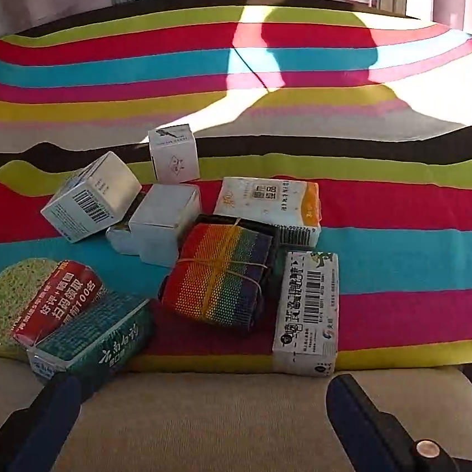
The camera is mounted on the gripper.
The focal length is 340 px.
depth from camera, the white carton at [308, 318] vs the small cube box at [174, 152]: closer
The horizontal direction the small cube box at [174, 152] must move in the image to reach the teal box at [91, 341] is left.
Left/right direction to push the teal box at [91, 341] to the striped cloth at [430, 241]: right.
